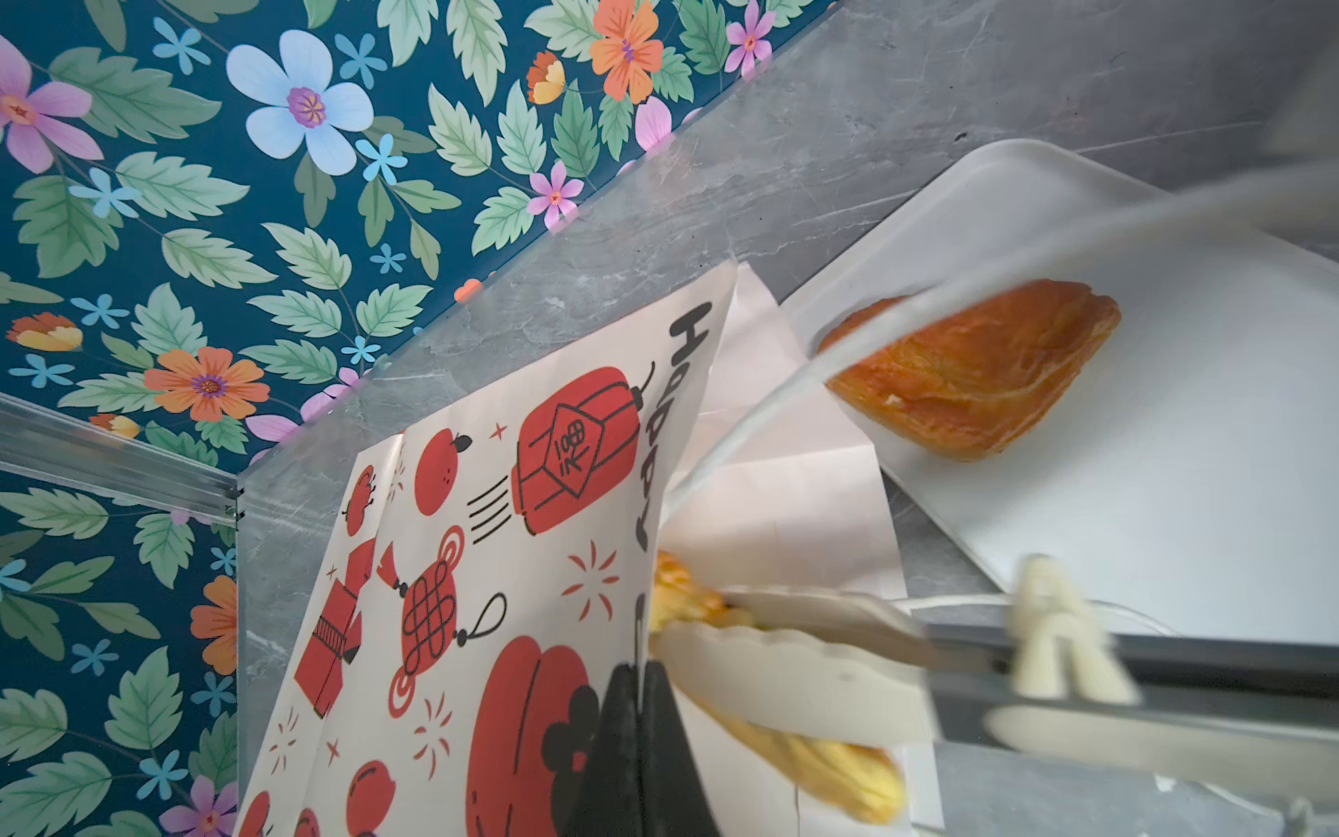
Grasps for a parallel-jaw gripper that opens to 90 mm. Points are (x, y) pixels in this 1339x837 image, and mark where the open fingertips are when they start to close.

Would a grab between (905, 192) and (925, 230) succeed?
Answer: Yes

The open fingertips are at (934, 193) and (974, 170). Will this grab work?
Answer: No

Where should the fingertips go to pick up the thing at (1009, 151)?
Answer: [[909, 172], [954, 226]]

